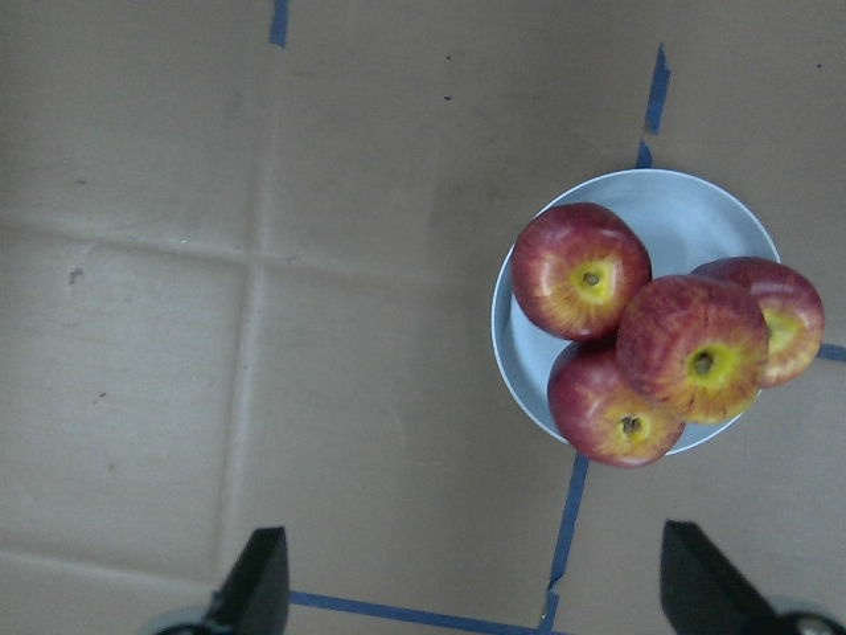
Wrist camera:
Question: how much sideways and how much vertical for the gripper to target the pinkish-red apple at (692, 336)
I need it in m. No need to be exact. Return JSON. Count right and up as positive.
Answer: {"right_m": 0.11, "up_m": 0.04}

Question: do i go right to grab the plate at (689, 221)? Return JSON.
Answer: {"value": true}

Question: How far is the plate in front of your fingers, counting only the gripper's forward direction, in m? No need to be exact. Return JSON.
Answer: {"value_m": 0.24}

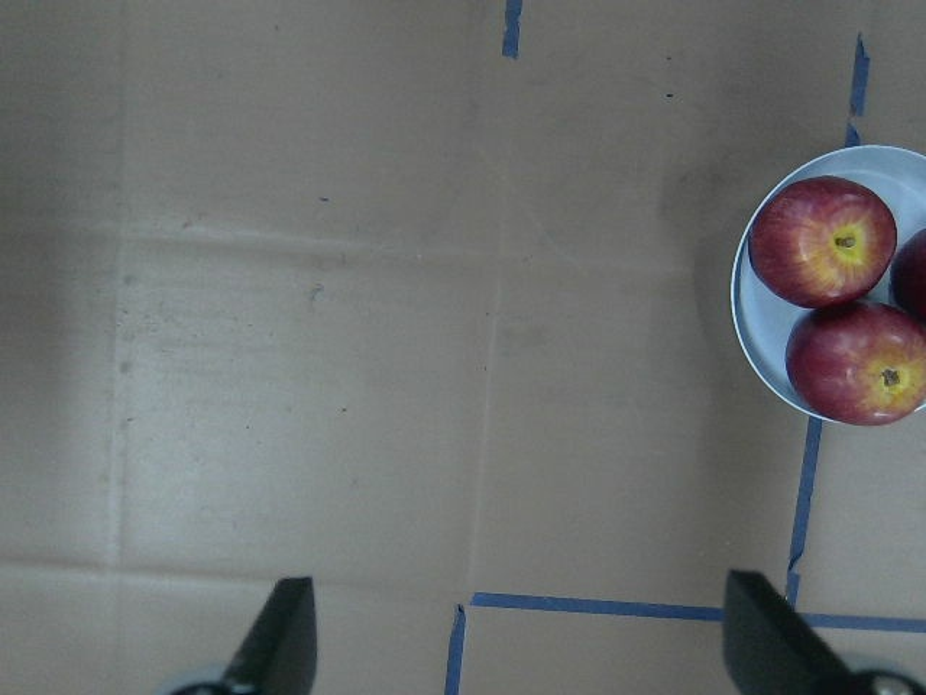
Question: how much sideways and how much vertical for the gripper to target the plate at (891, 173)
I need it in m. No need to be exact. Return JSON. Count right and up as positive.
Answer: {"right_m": 0.27, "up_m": 0.14}

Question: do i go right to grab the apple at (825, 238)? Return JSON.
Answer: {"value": true}

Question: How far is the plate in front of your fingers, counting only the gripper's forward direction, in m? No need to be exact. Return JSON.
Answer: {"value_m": 0.31}

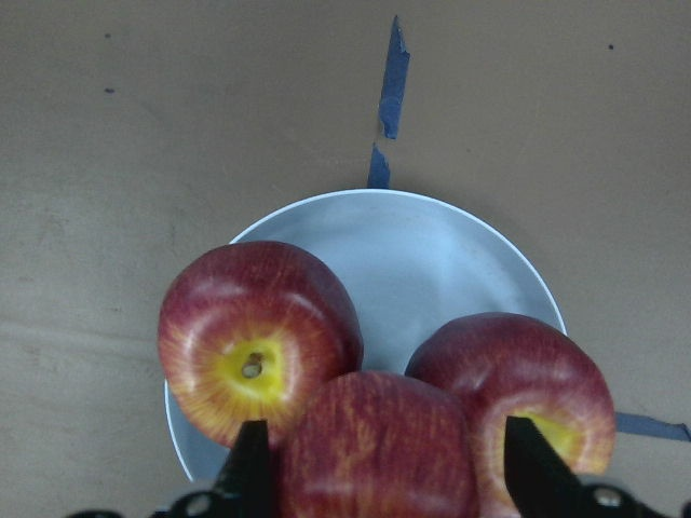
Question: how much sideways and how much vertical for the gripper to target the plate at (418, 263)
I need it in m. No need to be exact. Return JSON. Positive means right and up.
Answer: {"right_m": 0.02, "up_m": 0.05}

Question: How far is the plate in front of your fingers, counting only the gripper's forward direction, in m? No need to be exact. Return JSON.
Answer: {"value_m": 0.08}

